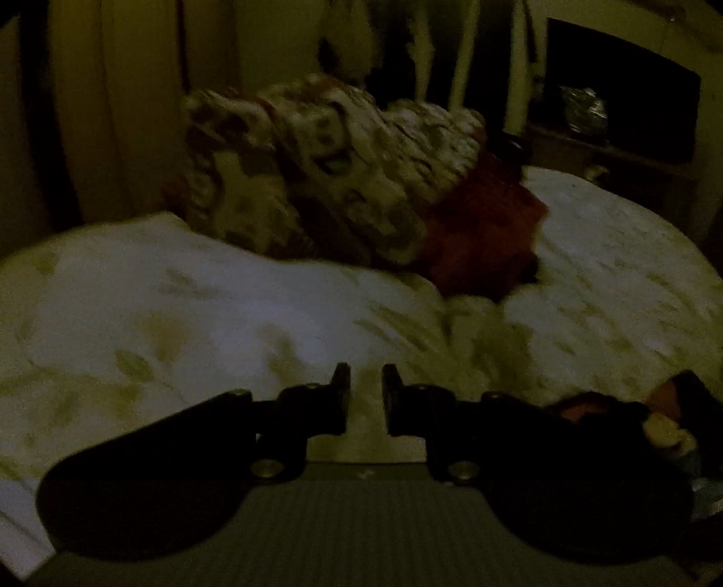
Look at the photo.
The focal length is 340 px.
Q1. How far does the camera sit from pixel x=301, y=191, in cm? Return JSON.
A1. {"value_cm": 36.6}

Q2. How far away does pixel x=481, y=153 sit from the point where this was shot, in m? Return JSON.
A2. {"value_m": 0.566}

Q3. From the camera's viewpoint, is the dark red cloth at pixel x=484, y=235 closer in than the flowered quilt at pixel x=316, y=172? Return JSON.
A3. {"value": false}

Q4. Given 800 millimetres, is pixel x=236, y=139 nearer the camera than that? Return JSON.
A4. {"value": true}

